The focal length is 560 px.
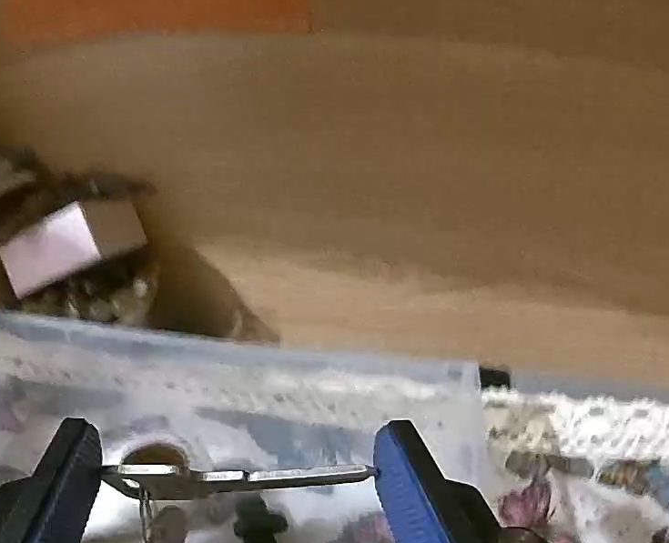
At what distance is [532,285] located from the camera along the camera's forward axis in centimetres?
36.1

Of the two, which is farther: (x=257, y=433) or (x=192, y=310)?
(x=192, y=310)

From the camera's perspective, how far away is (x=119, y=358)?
30.6 cm

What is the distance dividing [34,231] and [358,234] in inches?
8.01

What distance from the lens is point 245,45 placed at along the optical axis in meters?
0.308

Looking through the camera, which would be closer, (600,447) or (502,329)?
(600,447)

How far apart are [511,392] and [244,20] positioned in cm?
26.6

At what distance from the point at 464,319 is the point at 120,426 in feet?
0.771

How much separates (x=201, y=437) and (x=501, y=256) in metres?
0.217

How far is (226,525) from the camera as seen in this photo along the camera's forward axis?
0.251m

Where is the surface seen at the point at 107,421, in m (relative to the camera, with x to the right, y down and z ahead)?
(-0.131, 0.089, 0.303)

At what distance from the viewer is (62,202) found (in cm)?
31.0

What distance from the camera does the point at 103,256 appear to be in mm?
310

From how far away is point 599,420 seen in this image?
0.305 m

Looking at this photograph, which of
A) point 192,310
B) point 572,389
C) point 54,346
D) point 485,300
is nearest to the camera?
point 54,346

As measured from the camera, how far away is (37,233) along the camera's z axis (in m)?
0.305

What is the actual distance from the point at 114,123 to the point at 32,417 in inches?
7.77

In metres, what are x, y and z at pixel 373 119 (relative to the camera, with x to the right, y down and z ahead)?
(0.025, -0.089, 0.322)

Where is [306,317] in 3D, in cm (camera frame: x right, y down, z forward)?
(-2.0, 3.3, 39.7)

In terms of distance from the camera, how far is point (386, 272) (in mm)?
372

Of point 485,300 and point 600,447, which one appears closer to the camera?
point 600,447

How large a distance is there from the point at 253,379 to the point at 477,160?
18.7cm

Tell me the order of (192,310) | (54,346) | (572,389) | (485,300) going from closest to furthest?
(54,346) < (572,389) < (485,300) < (192,310)
